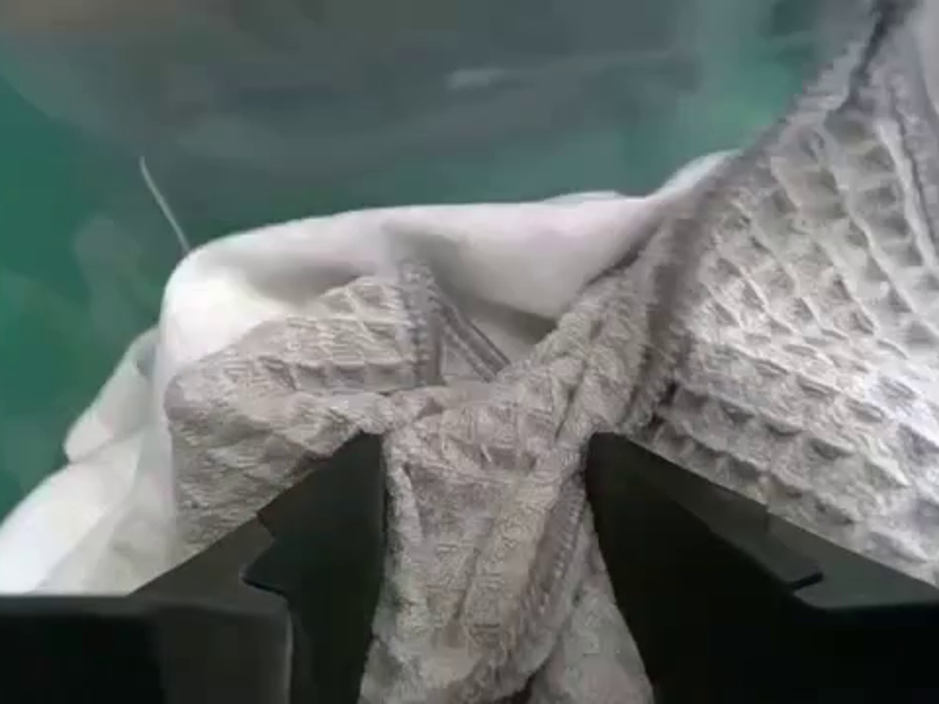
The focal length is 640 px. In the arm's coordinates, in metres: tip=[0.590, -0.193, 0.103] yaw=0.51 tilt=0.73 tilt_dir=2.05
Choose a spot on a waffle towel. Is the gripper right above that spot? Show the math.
Waffle towel: at (474, 460)
Going straight down, the gripper lands at: (497, 462)
Gap right in the picture ~ -0.004 m
Gap up in the picture ~ 0.000 m
Picture right, in the arm's axes = (cos(yaw), sin(yaw)) = (cos(0.51), sin(0.51)) = (0.873, 0.488)
Picture up, in the arm's axes = (-sin(yaw), cos(yaw)) = (-0.488, 0.873)
Move = gap right * picture right + gap up * picture up = -0.004 * (0.873, 0.488) + 0.000 * (-0.488, 0.873) = (-0.003, -0.002) m
Target = tip + move = (0.590, -0.193) + (-0.003, -0.002) = (0.587, -0.195) m
Length of the move = sqrt((-0.003)**2 + (-0.002)**2) = 0.004 m
Lined up (within 0.02 m)? 0.004 < 0.02, so yes
